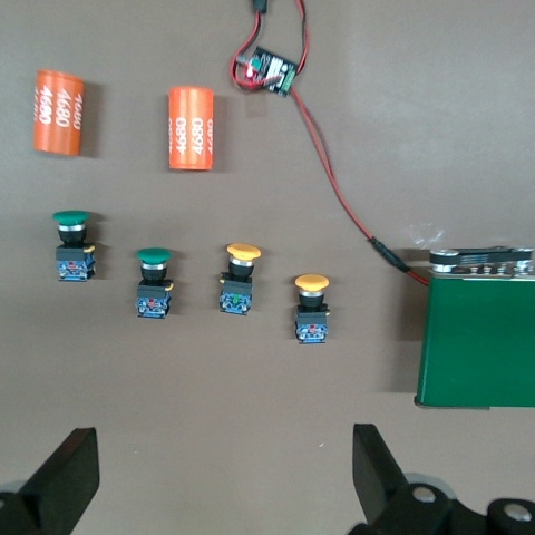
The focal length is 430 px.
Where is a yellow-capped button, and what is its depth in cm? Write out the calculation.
Pixel: (310, 283)
Endpoints: (295, 283), (329, 283)
Size in the image = 329 − 295 = 34 px
Actual size ≈ 3.8 cm
Depth = focal length × actual size / size in the image = 430 × 3.8 / 34 = 48.1 cm
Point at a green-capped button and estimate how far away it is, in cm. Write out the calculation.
Pixel: (156, 255)
Endpoints: (137, 256), (169, 256)
Size in the image = 169 − 137 = 32 px
Actual size ≈ 3.6 cm
Depth = focal length × actual size / size in the image = 430 × 3.6 / 32 = 48.4 cm
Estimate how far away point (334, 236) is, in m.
0.509
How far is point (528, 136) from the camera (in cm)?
48.0
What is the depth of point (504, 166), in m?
0.487
